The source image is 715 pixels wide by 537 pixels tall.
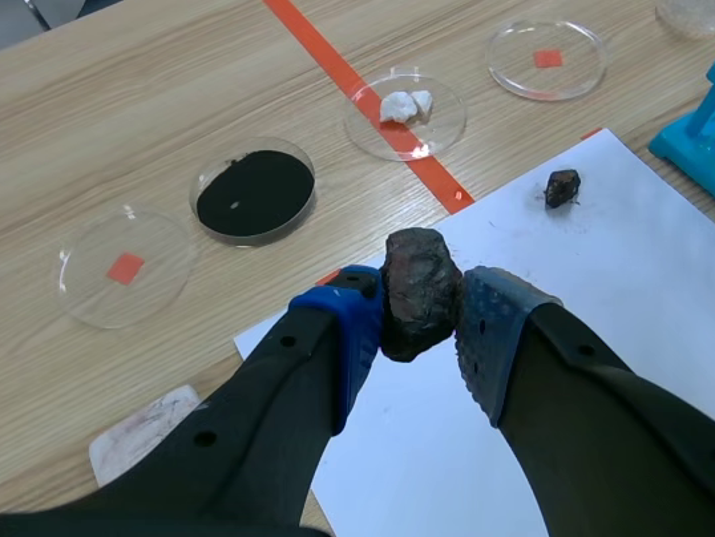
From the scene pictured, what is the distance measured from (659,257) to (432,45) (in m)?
0.248

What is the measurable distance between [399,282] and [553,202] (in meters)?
0.233

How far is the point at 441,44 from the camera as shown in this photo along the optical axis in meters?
0.440

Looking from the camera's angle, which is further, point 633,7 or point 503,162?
point 633,7

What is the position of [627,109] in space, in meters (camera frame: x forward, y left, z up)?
(0.386, -0.200, 0.118)

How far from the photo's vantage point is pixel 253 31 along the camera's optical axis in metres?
0.469

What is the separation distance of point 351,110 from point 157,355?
9.04 inches

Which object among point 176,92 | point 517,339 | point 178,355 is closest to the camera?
point 517,339

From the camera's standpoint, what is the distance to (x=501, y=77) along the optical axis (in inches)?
16.20

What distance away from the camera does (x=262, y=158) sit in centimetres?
38.7

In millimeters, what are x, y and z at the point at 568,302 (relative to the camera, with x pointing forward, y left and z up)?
(310, -126, -20)

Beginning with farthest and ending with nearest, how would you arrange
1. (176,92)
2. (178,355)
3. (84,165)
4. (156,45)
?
(156,45)
(176,92)
(84,165)
(178,355)

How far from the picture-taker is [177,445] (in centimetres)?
7.7

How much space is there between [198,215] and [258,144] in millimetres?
75

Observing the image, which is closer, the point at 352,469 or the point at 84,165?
the point at 352,469

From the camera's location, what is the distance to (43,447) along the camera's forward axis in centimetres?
29.2

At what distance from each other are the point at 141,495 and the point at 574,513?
0.077 metres

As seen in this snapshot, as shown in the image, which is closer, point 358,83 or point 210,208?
point 210,208

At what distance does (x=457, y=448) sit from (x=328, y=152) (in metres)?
0.227

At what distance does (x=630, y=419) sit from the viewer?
0.266ft

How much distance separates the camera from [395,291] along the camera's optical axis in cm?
14.3

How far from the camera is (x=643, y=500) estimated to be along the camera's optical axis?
77mm

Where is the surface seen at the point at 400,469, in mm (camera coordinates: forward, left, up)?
(269, -23, -105)
